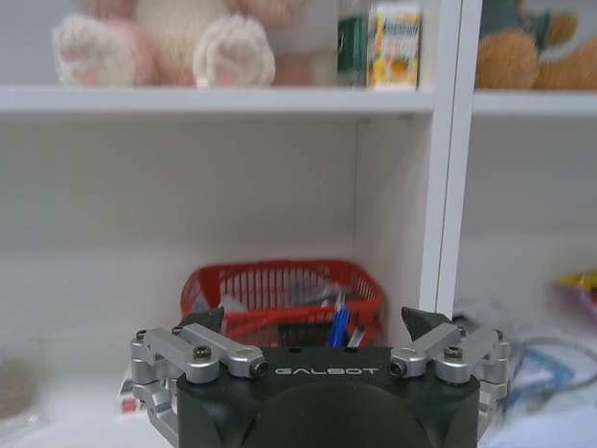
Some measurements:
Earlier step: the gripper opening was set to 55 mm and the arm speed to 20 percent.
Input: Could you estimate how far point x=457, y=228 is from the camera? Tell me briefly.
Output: The camera is 14.5 inches from point x=457, y=228.
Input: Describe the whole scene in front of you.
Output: My gripper is facing a white shelving unit with a red plastic basket holding assorted items, including something blue, on the lower level. Plush toys sit on the upper shelf, along with a yellow and white package and a dark green item. On the right, behind a divider, there are some blurry cables or tubing on the lower level.
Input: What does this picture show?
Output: It shows a robot gripper in front of white shelves that hold plush toys, a red basket and a few other items.
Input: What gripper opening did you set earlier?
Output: 55 mm
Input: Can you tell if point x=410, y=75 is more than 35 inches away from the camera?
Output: Nope.
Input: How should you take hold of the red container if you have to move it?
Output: Grip its rim and keep it level.
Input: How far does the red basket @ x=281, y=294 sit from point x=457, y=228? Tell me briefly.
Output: The distance is about 12.2 inches.
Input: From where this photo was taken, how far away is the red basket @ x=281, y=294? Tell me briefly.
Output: 23.4 inches, roughly.
